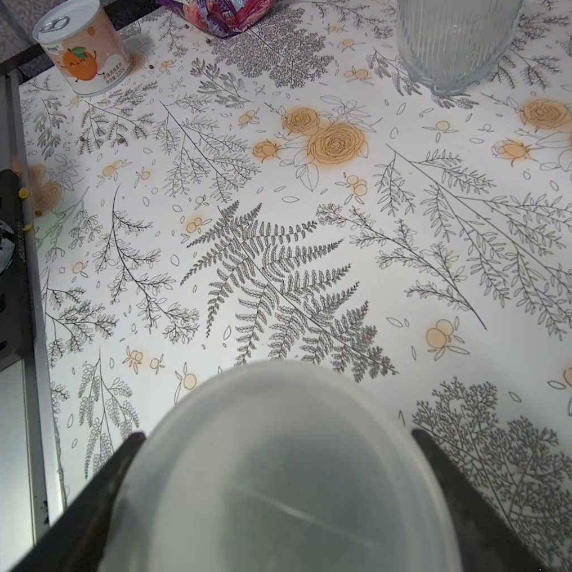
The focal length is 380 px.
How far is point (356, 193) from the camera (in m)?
0.266
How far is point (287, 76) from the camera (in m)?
0.352
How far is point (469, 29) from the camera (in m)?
0.238
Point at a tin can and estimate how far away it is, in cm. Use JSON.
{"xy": [74, 33], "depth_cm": 36.9}
